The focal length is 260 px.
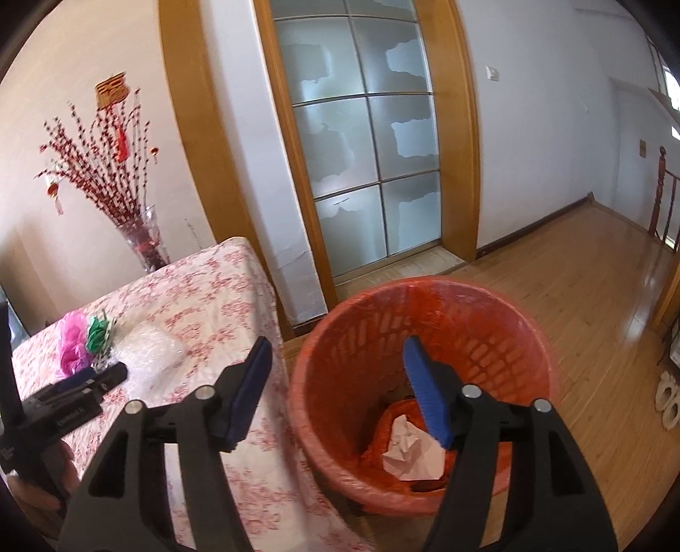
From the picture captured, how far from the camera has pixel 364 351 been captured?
364mm

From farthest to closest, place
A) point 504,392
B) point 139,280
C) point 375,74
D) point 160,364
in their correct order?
1. point 375,74
2. point 139,280
3. point 504,392
4. point 160,364

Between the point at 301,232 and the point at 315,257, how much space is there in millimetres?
132

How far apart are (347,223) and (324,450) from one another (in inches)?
54.48

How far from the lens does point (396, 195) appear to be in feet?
4.945

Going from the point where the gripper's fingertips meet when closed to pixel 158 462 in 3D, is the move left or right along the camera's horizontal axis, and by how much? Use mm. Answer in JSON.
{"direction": "left", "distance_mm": 57}

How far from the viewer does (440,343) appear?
373 mm

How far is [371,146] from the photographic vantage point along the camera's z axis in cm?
130.1

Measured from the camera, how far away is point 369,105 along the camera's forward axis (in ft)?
3.845

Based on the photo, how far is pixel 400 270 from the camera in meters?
1.665

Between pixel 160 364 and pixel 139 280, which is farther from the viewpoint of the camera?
pixel 139 280

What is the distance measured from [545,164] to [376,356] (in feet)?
7.318

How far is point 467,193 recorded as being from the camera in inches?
53.63

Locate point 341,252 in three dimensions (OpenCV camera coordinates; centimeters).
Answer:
(2.0, -15.3, 157.0)

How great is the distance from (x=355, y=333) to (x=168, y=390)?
9.96 inches

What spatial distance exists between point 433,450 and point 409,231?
5.032ft

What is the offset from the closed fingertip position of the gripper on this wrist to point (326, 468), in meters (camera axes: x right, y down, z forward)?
(-0.011, 0.118, 0.040)

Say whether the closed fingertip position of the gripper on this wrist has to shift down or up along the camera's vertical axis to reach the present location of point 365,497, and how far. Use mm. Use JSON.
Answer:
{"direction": "down", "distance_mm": 129}

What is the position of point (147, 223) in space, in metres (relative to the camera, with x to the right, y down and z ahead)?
(-0.526, -0.149, 0.570)

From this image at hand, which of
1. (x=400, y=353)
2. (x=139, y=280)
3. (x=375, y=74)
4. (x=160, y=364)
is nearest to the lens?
(x=160, y=364)

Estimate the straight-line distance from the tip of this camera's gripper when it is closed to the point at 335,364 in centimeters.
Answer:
20.1

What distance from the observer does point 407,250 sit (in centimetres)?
174.9

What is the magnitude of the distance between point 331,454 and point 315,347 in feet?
0.409

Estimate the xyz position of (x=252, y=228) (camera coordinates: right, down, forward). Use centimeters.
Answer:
(-33.8, -19.5, 98.3)

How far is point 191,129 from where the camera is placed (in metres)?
0.708

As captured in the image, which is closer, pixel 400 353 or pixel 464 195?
pixel 400 353

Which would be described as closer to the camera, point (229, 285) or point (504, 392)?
point (504, 392)
